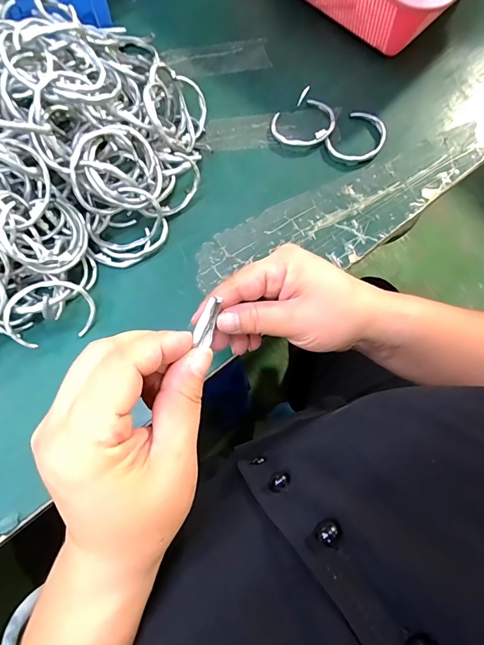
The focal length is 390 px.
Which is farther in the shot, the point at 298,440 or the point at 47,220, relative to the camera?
the point at 47,220

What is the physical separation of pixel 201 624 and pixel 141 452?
0.246 feet

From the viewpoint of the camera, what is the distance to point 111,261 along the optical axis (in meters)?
0.36

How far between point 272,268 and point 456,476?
0.15 metres

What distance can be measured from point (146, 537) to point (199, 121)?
1.263 feet

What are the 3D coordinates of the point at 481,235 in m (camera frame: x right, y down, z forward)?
(0.718, -0.260, 1.156)

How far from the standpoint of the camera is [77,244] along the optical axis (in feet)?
1.09

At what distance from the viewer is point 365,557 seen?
0.15 meters

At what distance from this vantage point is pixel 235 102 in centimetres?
41.7

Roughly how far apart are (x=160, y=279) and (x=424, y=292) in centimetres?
101.6

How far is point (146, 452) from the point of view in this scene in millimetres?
165

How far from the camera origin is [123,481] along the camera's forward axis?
0.505 ft

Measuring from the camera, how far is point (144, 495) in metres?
0.16

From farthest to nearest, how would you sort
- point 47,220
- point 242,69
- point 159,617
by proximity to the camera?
point 242,69
point 47,220
point 159,617

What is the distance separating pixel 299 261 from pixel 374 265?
1002 millimetres

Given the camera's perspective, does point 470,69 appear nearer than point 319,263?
No

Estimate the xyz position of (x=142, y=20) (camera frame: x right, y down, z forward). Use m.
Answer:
(-0.118, -0.357, 0.455)

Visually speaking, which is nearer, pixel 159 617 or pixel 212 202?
pixel 159 617

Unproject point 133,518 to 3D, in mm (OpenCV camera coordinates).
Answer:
(-45, 80, 158)

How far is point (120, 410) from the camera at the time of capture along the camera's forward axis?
0.506 ft

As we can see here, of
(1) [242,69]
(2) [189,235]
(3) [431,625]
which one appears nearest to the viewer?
(3) [431,625]

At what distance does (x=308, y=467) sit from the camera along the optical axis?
0.668 ft

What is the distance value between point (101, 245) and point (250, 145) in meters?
0.19
